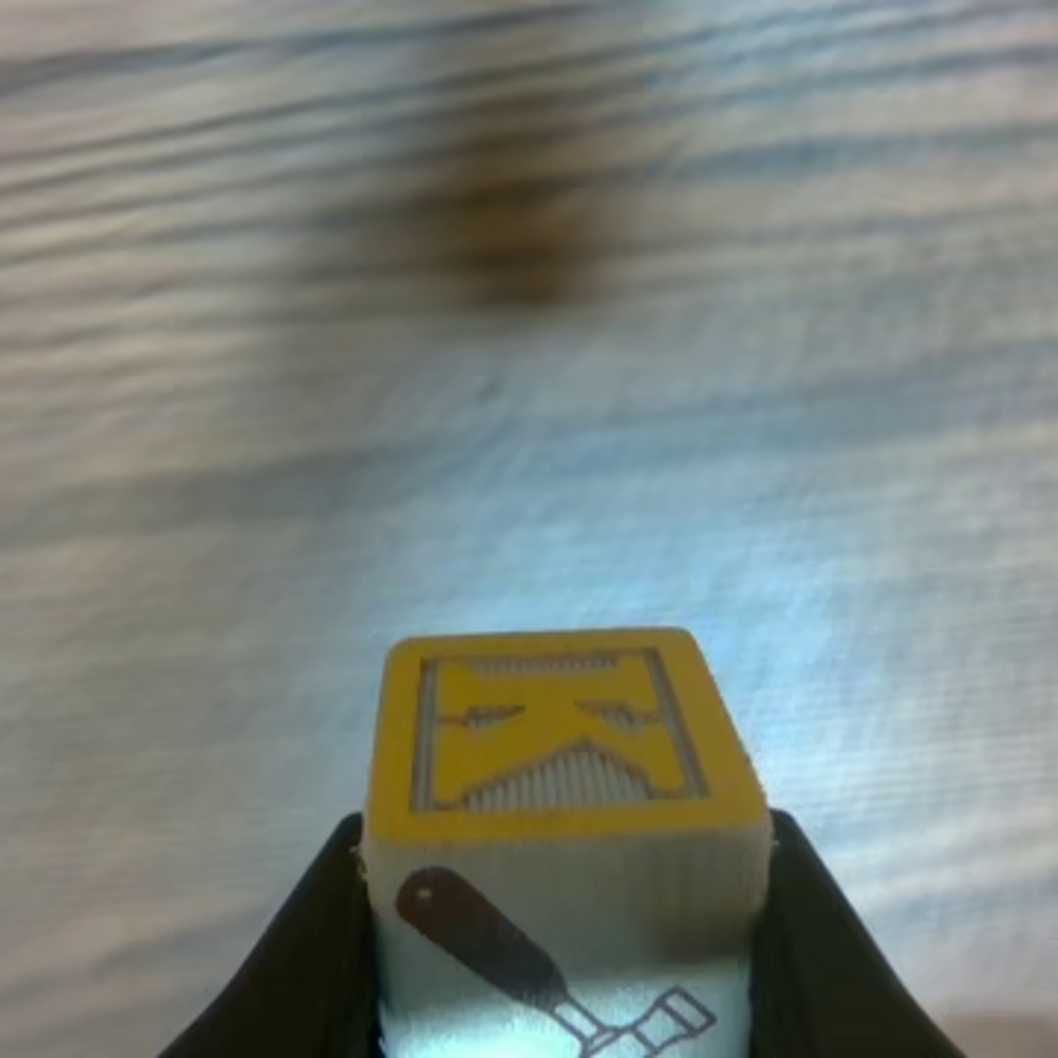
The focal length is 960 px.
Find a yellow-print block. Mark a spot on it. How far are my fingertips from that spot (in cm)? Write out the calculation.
Where the fingertips would meet: pixel (543, 869), depth: about 9.5 cm
Yellow-print block: pixel (553, 730), depth: about 8.5 cm
Forward = object depth - fingertip depth = 8.5 - 9.5 = -1.0 cm
Right of the fingertips: about 0.1 cm
Down from the fingertips: about -1.6 cm
Distance = sqrt(forward^2 + right^2 + down^2) = sqrt((-1.0)^2 + 0.1^2 + (-1.6)^2) = 1.9 cm
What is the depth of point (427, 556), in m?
0.16
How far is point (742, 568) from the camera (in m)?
0.16
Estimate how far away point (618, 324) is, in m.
0.14
